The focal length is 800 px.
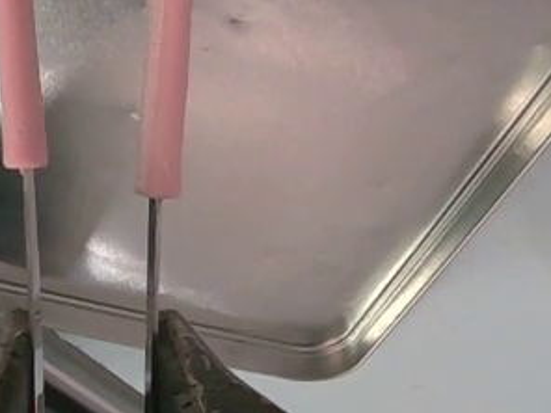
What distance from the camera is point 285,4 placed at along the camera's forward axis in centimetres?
21.6

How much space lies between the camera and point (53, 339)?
0.319 meters

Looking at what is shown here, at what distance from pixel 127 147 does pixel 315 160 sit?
0.058 metres

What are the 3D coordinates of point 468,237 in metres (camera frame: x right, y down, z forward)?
(0.058, 0.010, 0.270)

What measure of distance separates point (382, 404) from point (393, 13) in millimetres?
196

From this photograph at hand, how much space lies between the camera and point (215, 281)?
296mm

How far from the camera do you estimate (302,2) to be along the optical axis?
21.7cm

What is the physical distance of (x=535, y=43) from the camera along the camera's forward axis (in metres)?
0.232

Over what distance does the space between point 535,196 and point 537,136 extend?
31mm

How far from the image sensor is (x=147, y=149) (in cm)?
12.7

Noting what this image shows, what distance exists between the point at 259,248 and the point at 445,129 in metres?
0.073

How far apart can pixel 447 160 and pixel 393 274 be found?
5.5 cm

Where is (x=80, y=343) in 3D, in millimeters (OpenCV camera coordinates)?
(-80, 57, 322)

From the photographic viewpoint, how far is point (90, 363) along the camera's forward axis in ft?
1.099

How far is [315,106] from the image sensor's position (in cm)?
24.1

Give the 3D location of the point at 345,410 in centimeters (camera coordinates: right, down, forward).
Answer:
(2.8, 8.9, 36.4)

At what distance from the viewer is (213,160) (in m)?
0.253
